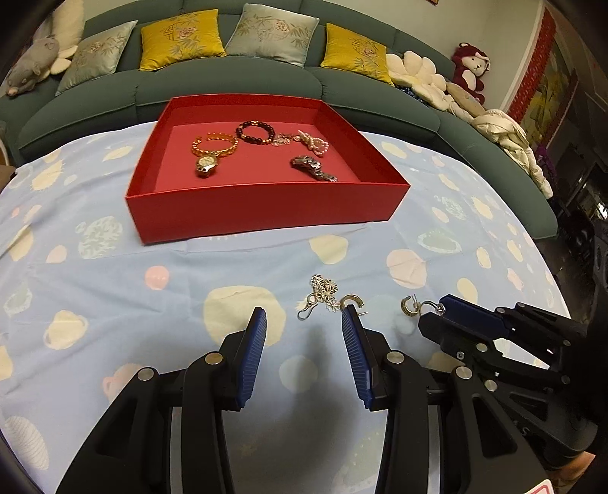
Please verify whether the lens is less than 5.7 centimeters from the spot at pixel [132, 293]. No.
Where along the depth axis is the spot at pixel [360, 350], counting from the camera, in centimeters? Close to 8.6 centimeters.
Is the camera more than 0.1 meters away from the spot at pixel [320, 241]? Yes.
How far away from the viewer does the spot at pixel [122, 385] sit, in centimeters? Depth: 9.4 centimeters.
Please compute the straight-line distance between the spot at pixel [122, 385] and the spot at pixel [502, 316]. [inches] Approximately 9.7 inches.
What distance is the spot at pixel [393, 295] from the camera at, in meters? The depth is 0.183 meters.
